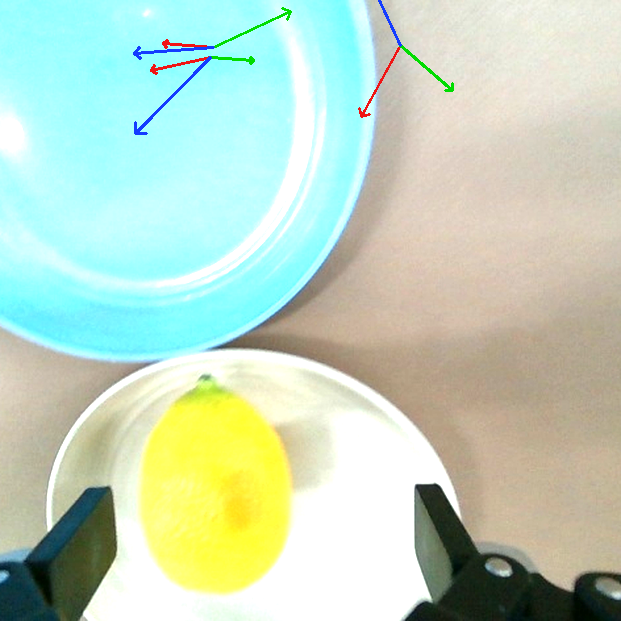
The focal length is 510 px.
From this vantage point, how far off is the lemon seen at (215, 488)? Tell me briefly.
7.9 inches or so.
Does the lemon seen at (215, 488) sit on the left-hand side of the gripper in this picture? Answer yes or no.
yes
